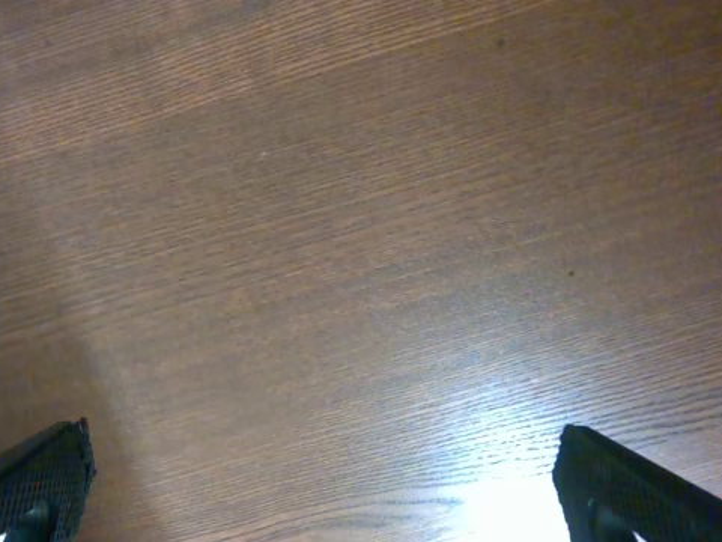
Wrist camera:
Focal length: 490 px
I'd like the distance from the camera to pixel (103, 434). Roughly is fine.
0.28 metres.

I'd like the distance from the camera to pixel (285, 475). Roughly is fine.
0.30 metres.

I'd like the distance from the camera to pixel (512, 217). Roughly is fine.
0.30 metres.

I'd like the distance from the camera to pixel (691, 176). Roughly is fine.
0.31 metres.

